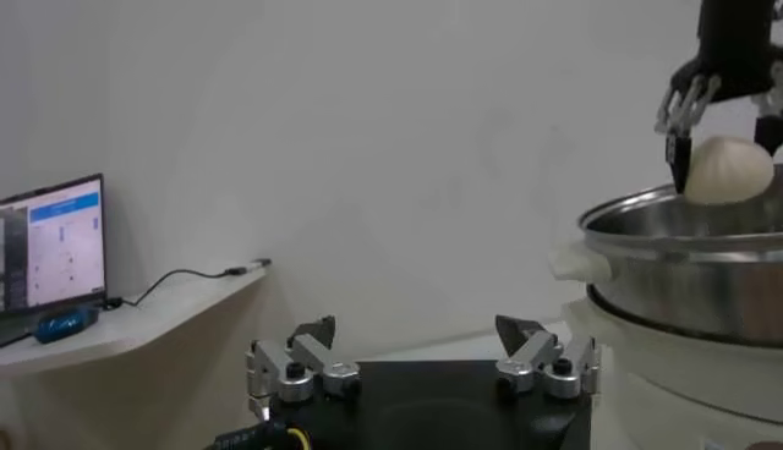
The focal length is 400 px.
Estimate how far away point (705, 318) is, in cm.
26.5
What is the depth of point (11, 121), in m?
0.80
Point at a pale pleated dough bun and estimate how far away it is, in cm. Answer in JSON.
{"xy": [732, 166], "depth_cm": 37.0}
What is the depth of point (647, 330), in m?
0.30
